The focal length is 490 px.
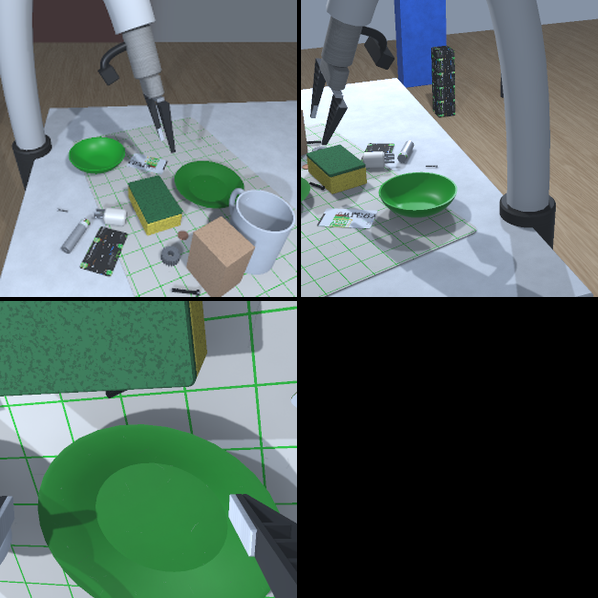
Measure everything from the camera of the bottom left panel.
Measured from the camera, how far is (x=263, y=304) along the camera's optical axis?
227 mm

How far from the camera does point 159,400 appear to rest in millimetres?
264

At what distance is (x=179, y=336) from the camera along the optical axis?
8.01 inches

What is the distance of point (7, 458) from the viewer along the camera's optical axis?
0.310m

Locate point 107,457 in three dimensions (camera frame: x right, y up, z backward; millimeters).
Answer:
(-23, -4, -277)

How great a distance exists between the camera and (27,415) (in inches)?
11.40

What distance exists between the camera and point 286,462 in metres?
0.265

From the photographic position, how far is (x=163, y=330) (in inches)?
8.02

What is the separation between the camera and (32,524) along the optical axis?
0.334 m

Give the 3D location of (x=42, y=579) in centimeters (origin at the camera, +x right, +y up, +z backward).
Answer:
(-7.8, -9.6, -36.0)

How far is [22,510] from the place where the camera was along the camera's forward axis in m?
0.330
